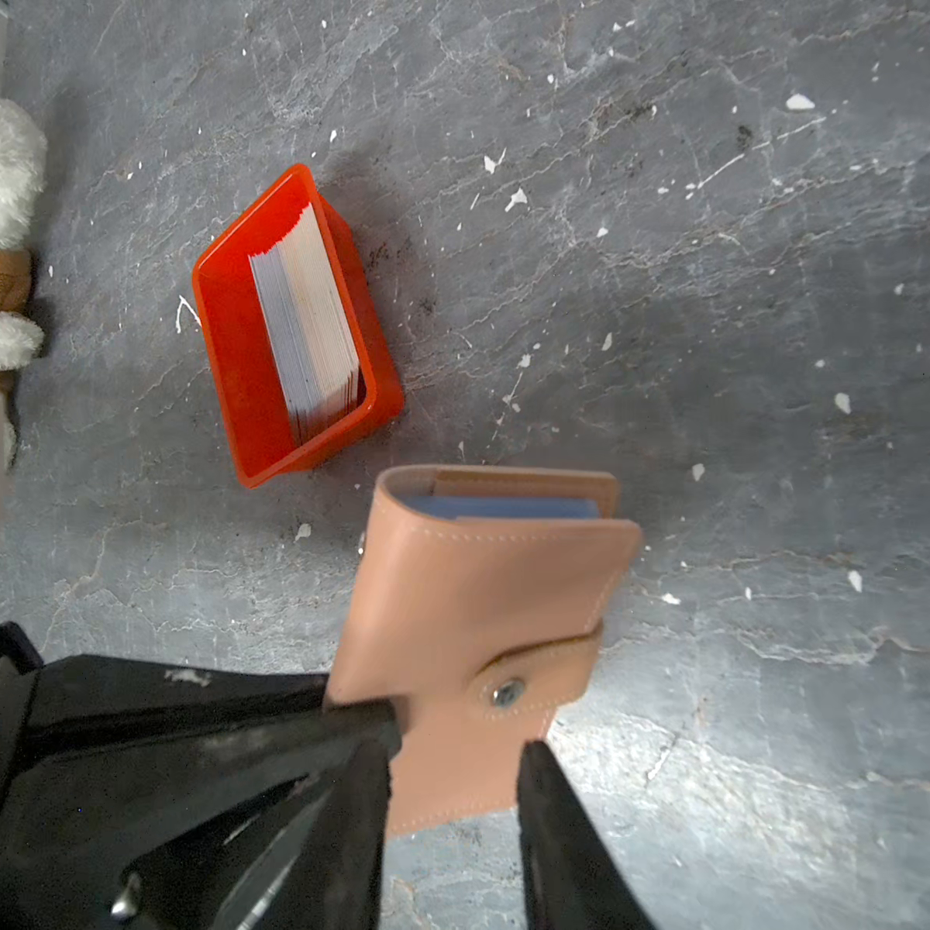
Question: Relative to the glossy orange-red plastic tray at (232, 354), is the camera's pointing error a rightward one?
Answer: yes

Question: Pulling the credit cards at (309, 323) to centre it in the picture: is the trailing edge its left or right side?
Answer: left

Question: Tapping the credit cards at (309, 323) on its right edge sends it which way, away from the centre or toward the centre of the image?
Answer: away from the centre

